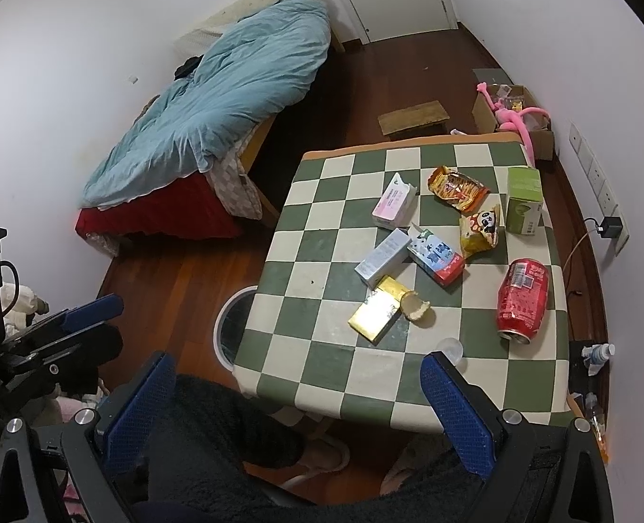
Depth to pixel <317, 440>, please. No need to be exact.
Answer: Estimated at 0.69 metres.
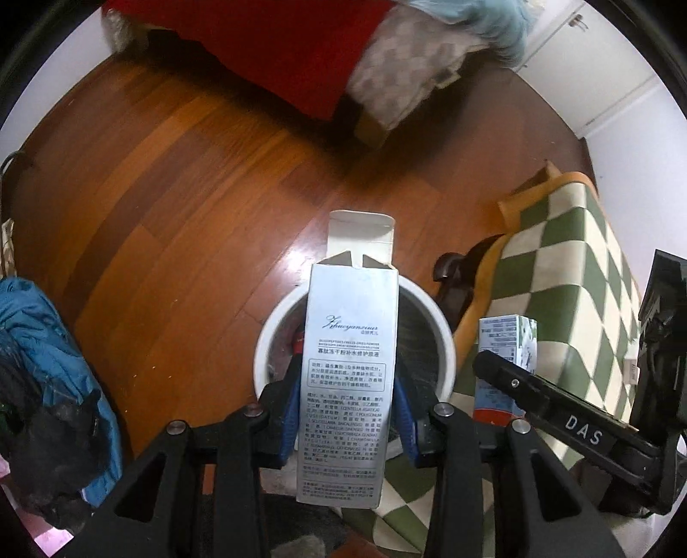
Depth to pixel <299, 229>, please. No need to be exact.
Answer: Estimated at 0.59 metres.
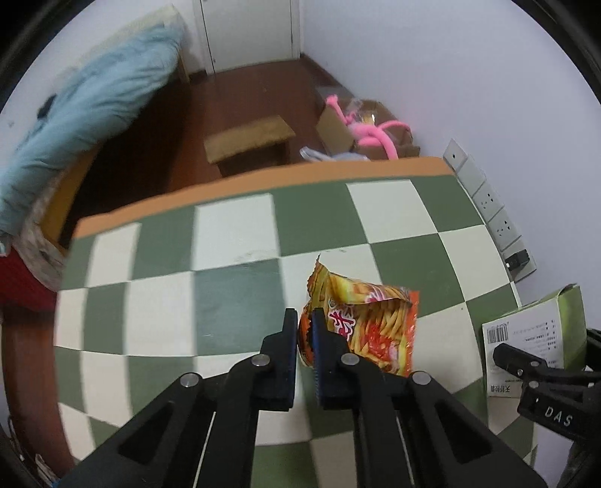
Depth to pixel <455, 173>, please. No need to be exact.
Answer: Estimated at 0.55 metres.
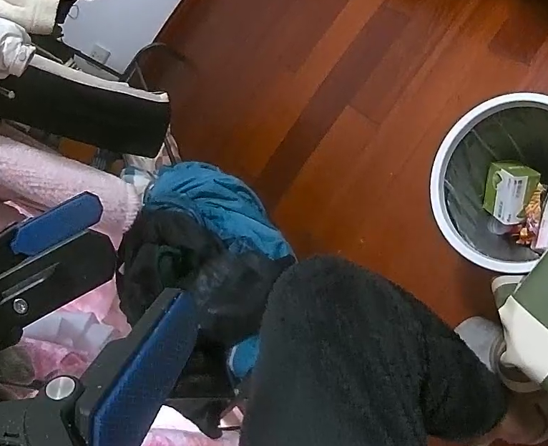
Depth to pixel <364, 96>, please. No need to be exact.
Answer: Estimated at 1.05 metres.
